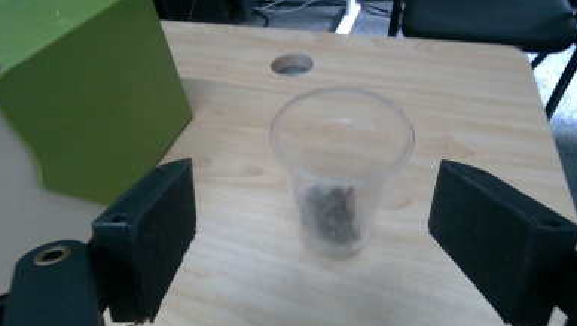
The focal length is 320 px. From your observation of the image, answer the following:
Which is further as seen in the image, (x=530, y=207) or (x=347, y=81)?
(x=347, y=81)

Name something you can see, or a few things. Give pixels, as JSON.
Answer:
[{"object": "clear plastic cup", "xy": [342, 168]}]

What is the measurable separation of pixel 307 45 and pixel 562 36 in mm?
647

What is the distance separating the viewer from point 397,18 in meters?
0.851

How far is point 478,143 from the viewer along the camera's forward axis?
0.274 meters

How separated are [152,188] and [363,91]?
137 millimetres

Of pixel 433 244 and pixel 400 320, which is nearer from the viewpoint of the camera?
pixel 400 320

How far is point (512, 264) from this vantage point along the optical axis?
6.9 cm

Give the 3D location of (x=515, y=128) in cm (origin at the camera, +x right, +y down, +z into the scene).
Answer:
(19.6, -3.0, 28.3)

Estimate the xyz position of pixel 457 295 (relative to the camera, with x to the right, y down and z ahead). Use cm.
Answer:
(10.0, 7.9, 19.4)

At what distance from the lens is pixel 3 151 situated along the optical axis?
16.3cm

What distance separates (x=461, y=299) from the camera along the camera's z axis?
7.55 inches

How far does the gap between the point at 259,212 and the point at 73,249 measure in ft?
0.608

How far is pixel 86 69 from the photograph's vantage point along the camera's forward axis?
0.198m

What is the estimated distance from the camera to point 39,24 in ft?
0.660

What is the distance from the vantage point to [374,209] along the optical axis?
0.172 m

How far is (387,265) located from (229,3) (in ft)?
5.377

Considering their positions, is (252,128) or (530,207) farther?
(252,128)
